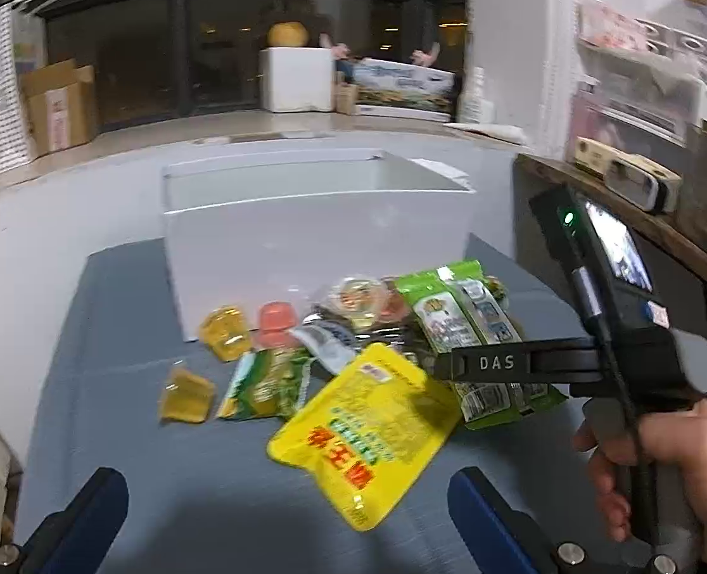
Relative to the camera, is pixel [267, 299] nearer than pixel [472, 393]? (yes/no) No
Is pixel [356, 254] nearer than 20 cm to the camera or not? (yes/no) No
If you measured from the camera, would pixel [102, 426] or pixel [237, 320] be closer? pixel [102, 426]
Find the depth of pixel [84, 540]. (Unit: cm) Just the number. 6.0
